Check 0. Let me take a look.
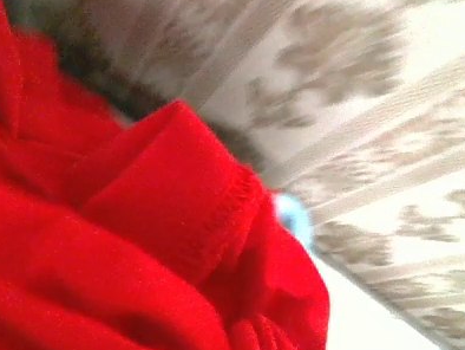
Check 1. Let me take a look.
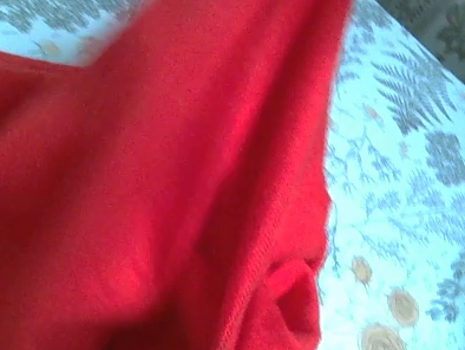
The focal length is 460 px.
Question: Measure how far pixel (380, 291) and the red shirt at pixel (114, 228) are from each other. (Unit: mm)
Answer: ~253 mm.

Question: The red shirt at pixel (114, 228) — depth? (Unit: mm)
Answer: ~119 mm.

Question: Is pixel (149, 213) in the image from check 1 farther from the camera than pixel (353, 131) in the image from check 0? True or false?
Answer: False.

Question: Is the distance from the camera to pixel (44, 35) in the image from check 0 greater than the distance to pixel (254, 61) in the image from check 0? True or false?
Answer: True.

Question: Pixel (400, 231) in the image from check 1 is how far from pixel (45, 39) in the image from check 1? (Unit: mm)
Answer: ~299 mm.

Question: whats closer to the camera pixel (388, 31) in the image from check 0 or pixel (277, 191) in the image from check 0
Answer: Pixel (388, 31) in the image from check 0.

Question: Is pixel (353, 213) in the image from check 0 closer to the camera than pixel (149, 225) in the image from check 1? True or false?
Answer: False.

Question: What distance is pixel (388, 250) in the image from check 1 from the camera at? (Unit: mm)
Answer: ~348 mm.

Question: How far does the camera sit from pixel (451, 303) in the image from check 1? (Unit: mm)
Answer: ~345 mm.

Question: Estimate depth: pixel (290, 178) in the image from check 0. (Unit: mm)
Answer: ~366 mm.

